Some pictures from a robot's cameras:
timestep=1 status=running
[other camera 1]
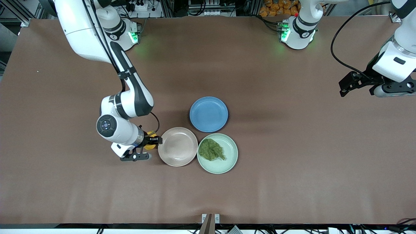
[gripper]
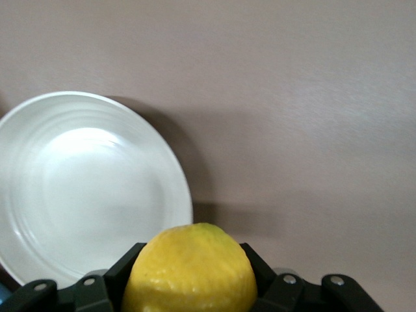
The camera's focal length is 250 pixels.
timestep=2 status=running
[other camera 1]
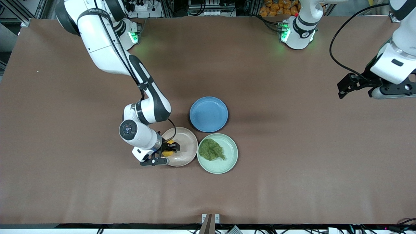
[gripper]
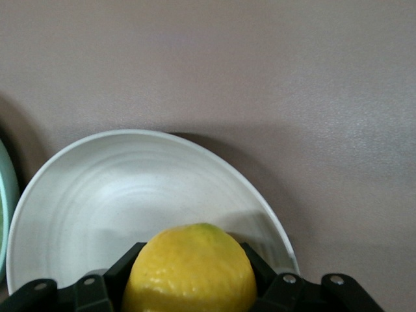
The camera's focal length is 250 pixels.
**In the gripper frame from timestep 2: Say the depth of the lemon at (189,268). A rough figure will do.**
About 109 millimeters.

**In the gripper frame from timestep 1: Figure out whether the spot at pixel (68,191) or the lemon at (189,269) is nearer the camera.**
The lemon at (189,269).

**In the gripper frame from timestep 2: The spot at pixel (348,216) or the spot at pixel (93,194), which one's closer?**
The spot at pixel (348,216).

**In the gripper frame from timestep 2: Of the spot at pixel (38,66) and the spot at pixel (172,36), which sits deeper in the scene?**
The spot at pixel (38,66).

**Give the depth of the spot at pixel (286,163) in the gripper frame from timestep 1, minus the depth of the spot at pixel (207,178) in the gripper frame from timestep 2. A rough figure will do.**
53 millimeters.

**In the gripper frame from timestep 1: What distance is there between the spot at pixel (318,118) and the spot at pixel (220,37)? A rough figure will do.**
About 101 millimeters.

